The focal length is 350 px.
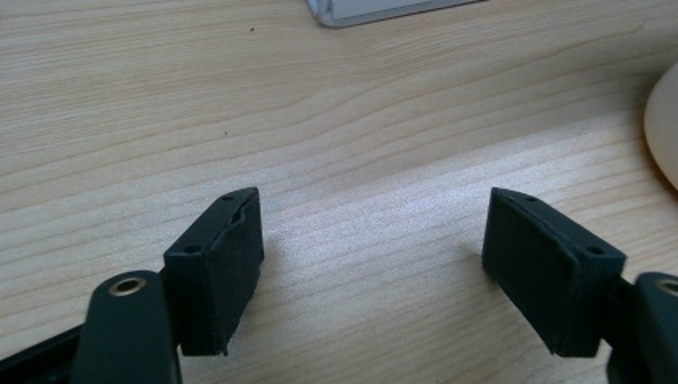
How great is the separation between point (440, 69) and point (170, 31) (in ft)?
0.402

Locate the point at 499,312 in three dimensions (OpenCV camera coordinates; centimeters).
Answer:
(4.6, 3.4, 9.7)

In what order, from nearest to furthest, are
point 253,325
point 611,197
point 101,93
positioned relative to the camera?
point 253,325, point 611,197, point 101,93

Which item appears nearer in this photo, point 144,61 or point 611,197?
point 611,197

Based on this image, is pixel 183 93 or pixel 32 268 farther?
pixel 183 93

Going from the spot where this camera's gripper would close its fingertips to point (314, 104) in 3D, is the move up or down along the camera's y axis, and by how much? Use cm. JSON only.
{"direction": "up", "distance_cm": 4.0}

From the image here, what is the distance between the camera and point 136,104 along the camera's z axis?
0.135 m

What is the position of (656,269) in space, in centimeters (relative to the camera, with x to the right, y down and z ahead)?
(9.6, 2.4, 10.3)

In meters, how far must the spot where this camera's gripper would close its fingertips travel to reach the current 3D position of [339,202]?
0.011

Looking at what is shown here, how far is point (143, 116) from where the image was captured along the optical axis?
5.21 inches

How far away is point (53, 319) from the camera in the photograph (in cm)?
9.6

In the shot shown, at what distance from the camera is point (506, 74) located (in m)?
0.144

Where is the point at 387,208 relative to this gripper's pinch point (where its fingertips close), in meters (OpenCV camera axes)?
(0.006, -0.001, 0.001)

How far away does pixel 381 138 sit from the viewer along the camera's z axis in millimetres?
127

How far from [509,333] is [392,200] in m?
0.050

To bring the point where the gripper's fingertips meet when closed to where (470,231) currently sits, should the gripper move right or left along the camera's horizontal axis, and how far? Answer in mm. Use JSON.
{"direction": "right", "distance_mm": 32}

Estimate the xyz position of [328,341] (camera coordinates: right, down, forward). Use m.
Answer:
(-0.002, 0.041, 0.094)

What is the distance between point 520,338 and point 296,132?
0.317 ft

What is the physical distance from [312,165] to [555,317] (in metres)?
0.082

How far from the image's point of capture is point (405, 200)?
11.5 cm

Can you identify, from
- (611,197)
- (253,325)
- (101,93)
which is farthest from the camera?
(101,93)

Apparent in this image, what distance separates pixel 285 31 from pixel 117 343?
0.472ft

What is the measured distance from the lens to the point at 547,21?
162 millimetres

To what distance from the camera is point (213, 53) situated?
0.491 ft

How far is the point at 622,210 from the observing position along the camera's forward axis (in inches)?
4.46

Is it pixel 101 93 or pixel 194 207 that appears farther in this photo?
pixel 101 93

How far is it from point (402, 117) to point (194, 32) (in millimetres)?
103
